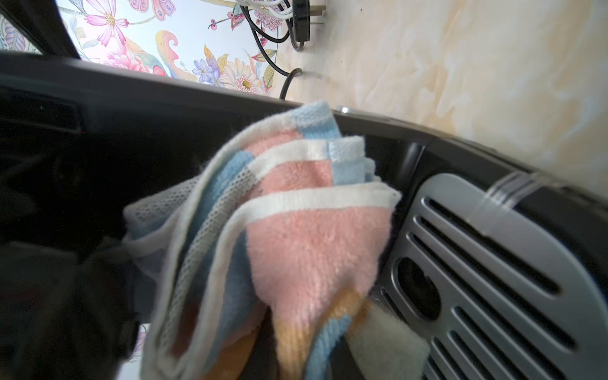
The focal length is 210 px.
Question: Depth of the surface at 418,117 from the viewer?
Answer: Looks like 13.0 centimetres.

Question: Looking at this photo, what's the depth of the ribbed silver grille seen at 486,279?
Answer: Roughly 7.1 centimetres from the viewpoint.

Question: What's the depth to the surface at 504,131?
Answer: Its depth is about 9.0 centimetres.

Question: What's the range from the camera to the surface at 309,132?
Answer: 7.2 centimetres, roughly.

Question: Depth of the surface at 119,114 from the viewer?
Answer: I'd estimate 7.5 centimetres.

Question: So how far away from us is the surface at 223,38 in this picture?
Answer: The camera is 51.9 centimetres from the surface at 223,38.

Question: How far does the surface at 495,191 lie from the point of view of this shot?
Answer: Close to 6.8 centimetres.

